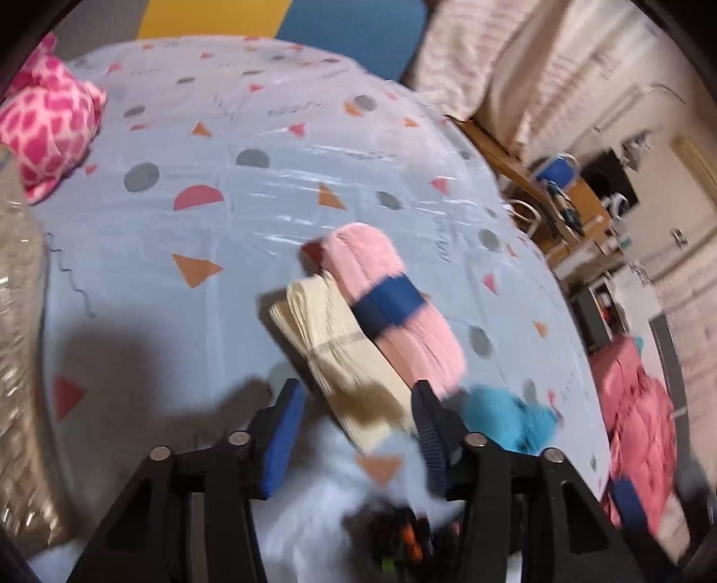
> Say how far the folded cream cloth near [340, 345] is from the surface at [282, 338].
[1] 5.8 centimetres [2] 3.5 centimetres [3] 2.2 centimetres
[2]
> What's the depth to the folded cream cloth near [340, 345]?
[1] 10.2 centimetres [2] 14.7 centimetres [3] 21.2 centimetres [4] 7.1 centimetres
[2]
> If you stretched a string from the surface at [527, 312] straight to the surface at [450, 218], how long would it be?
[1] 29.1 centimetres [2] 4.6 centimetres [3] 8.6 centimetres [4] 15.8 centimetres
[4]
